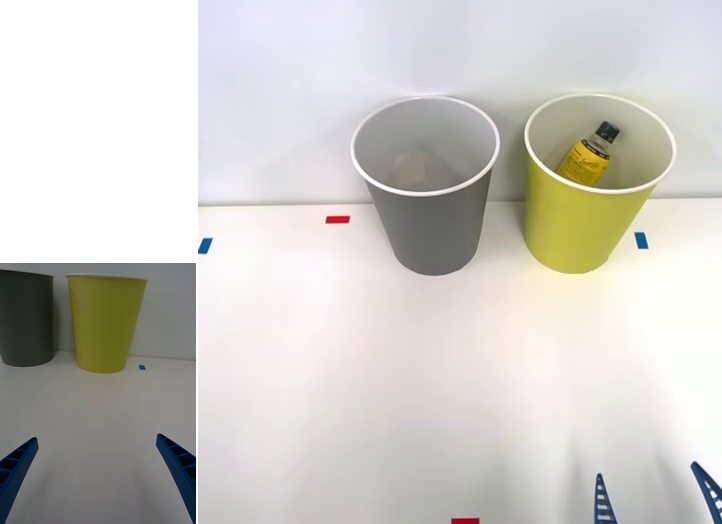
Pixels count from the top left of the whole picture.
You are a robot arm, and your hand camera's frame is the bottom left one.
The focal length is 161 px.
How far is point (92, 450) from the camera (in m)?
0.236
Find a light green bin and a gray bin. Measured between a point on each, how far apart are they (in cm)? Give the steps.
Light green bin: pixel (105, 324), depth ≈ 37.6 cm
Gray bin: pixel (26, 320), depth ≈ 40.5 cm
Gap across the image ≈ 20.3 cm
Depth gap = 40.5 - 37.6 = 2.9 cm
Distance = √(gap across the image² + depth gap²) = √(20.3² + 2.9²) = 20.5 cm
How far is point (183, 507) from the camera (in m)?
0.178
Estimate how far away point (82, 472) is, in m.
0.206
